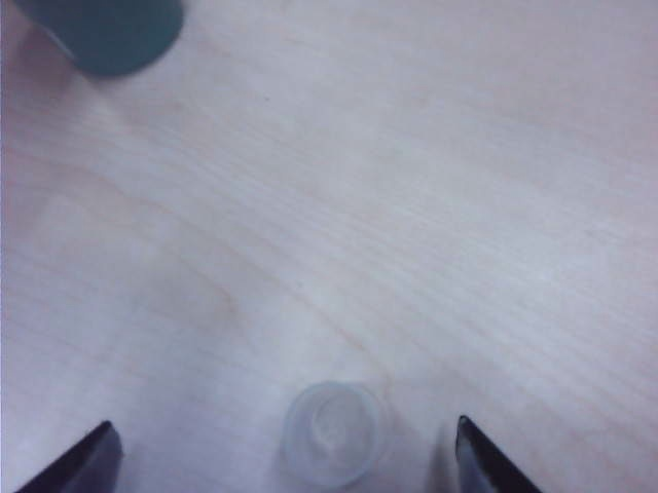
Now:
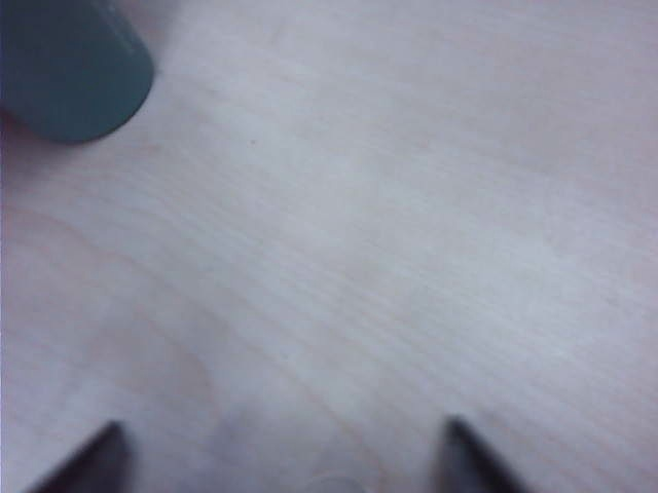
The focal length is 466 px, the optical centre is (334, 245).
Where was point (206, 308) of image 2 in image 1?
[228, 246]
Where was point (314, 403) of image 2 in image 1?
[326, 323]
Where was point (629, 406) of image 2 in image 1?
[602, 319]
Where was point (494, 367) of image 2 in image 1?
[484, 290]
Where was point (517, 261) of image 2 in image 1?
[506, 200]
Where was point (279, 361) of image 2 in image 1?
[294, 289]
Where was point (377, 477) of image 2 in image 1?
[382, 383]
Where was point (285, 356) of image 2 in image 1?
[300, 285]
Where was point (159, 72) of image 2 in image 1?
[178, 37]
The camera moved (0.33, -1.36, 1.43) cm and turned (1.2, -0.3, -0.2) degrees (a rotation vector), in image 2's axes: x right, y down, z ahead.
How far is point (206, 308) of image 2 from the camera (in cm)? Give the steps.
Match in image 1: (228, 246)
Lens distortion: small
Without the rotation = (228, 246) rotated by (-1.2, 0.3, 0.2) degrees = (231, 255)
Parallax in y = 255 − 308 = -53 px
Pixels from centre = 255 − 245 = 10 px
Depth = (focal length × move down − pixels from centre × move ahead) / parallax = (466 × (-1.36) − 10 × 1.43) / (-53) = (-633.76 − 14.3) / (-53) = -648.06 / (-53) = 12.2 cm
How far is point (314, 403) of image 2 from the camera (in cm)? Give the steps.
Match in image 1: (326, 323)
Lens distortion: small
Without the rotation = (326, 323) rotated by (-1.2, 0.3, 0.2) degrees = (328, 333)
Parallax in y = 333 − 403 = -70 px
Pixels from centre = 333 − 245 = 88 px
Depth = (focal length × move down − pixels from centre × move ahead) / parallax = (466 × (-1.36) − 88 × 1.43) / (-70) = (-633.76 − 125.84) / (-70) = -759.6 / (-70) = 10.9 cm
